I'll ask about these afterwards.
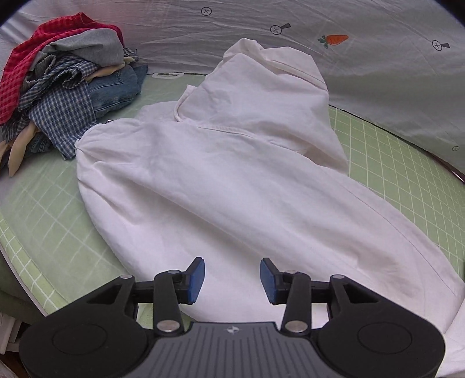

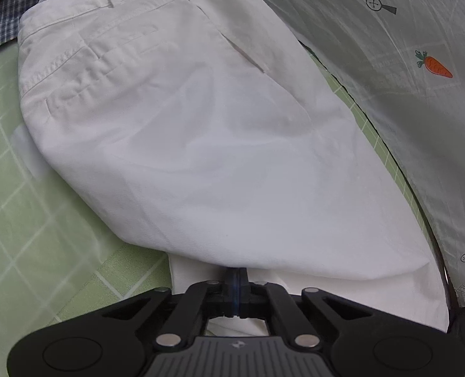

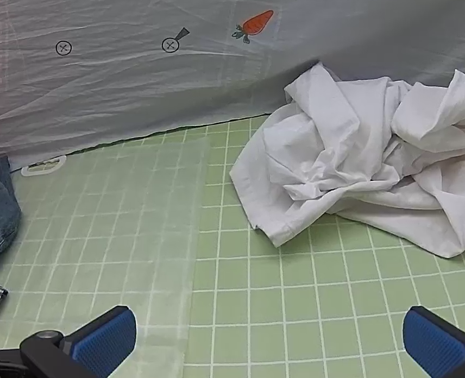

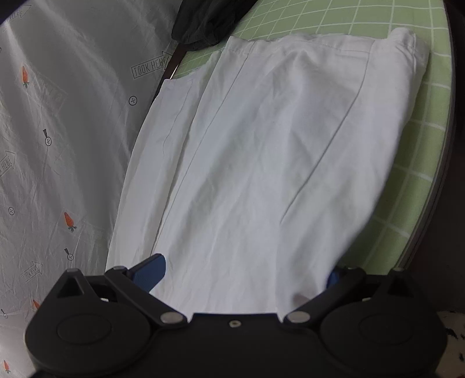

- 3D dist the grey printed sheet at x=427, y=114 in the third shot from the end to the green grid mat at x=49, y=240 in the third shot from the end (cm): 53
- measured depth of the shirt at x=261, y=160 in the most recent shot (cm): 20
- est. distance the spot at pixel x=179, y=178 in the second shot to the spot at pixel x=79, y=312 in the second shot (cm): 12
